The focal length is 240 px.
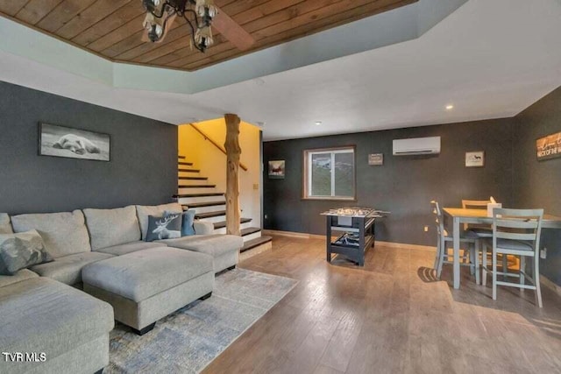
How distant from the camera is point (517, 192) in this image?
3.68m

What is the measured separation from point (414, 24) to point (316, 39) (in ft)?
2.40

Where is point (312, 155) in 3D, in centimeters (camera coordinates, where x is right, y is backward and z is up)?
(75, -557, 74)

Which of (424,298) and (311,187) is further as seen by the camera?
(311,187)

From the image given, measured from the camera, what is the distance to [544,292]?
8.62 feet

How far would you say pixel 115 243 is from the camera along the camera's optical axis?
9.54ft

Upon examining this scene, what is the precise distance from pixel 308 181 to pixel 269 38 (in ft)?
12.3

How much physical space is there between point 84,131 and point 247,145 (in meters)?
2.69

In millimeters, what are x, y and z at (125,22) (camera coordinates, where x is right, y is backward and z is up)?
(-1232, -1901, 1312)

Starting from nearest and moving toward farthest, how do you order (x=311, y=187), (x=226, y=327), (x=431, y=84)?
(x=226, y=327) < (x=431, y=84) < (x=311, y=187)

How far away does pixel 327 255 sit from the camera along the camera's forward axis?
378 centimetres

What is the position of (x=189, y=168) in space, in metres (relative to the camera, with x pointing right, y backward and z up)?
(-2.15, -5.66, 0.44)

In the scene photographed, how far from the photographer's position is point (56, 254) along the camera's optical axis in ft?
7.97

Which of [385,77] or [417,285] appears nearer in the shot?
[385,77]

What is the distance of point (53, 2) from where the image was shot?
66.9 inches

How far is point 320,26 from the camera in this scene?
1961 millimetres

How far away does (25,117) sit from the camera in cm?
262

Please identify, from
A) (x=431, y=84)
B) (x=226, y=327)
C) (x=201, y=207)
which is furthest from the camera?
(x=201, y=207)

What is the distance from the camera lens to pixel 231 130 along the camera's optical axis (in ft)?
11.9

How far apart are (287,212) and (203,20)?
4.77 meters

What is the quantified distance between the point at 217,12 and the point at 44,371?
2084 millimetres

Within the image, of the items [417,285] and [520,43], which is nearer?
[520,43]

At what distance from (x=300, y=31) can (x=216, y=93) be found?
3.91 feet
